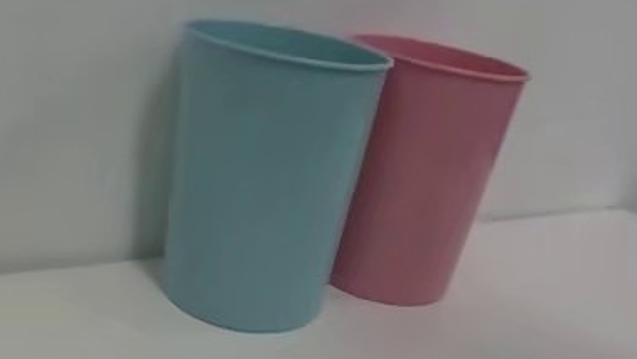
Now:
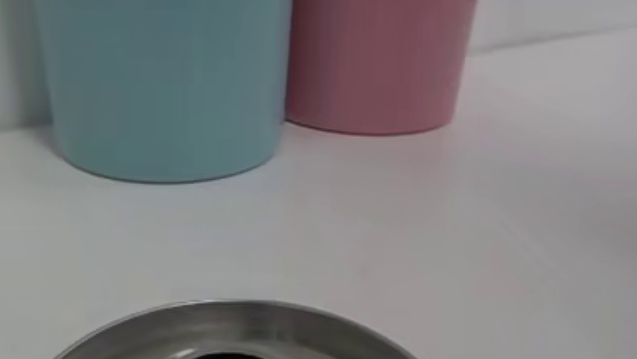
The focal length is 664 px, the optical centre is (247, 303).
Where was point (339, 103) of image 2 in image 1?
[368, 278]
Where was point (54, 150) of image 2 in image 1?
[161, 286]
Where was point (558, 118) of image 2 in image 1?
[525, 304]
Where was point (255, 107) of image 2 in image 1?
[313, 286]
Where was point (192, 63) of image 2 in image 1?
[279, 259]
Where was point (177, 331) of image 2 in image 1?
out of view
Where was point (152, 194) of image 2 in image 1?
[235, 338]
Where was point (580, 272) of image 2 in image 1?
out of view
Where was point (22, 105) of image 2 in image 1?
[137, 243]
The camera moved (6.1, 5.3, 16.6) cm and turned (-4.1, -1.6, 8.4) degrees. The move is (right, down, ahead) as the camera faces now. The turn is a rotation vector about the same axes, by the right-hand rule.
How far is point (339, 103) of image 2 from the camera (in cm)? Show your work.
Same point in image 1: (368, 278)
Lens distortion: small
Without the rotation = (368, 278) rotated by (4.1, 1.6, -8.4) degrees = (379, 211)
Parallax in y = 211 - 103 = 108 px
Pixels from centre = 211 - 303 = -92 px
Depth = (focal length * move down - pixels from centre * move ahead) / parallax = (664 * 5.3 - (-92) * 16.6) / 108 = (3519.2 - (-1527.2)) / 108 = 5046.4 / 108 = 46.7 cm
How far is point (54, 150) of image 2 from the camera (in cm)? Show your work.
Same point in image 1: (161, 286)
Lens distortion: small
Without the rotation = (161, 286) rotated by (4.1, 1.6, -8.4) degrees = (174, 250)
Parallax in x = 174 - 54 = 120 px
Pixels from centre = 174 - 247 = -73 px
Depth = (focal length * move right - pixels from centre * move ahead) / parallax = (664 * 6.1 - (-73) * 16.6) / 120 = (4050.4 - (-1211.8)) / 120 = 5262.2 / 120 = 43.9 cm
